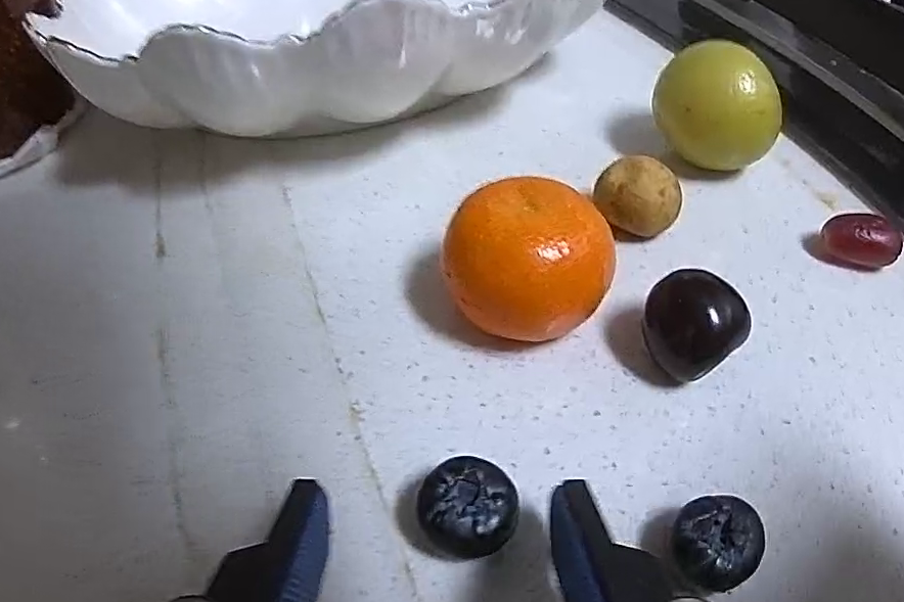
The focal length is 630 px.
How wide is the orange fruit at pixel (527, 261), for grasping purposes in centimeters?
4.4 cm

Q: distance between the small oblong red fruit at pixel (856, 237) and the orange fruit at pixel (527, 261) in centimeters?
12.2 cm

